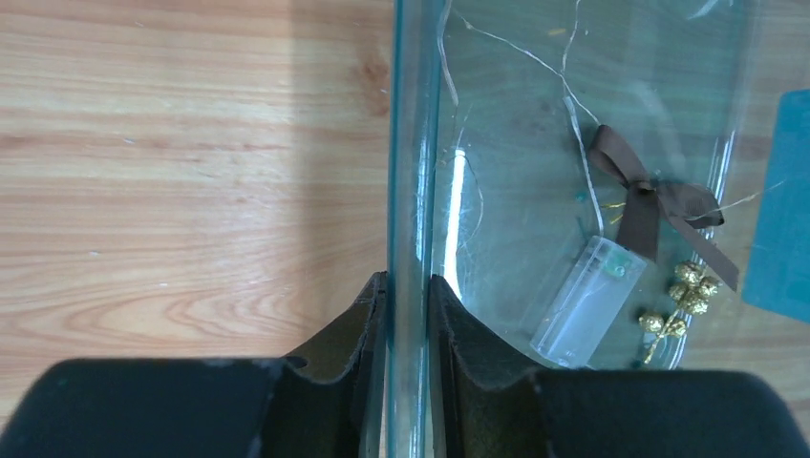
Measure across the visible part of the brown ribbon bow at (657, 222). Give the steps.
Actual size: about 5.2 cm
Edge pixels: (638, 253), (683, 183)
Size in pixels = sqrt((683 - 638)^2 + (253 - 183)^2) = 83 px
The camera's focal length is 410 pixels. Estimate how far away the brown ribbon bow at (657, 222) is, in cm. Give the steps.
Distance = focal length * actual size / size in pixels = 410 * 5.2 / 83 = 25.7 cm
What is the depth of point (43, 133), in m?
0.17
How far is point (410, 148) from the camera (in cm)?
21.0
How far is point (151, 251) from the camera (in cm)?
19.4
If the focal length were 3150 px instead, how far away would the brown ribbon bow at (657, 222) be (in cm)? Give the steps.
Distance = focal length * actual size / size in pixels = 3150 * 5.2 / 83 = 197.3 cm
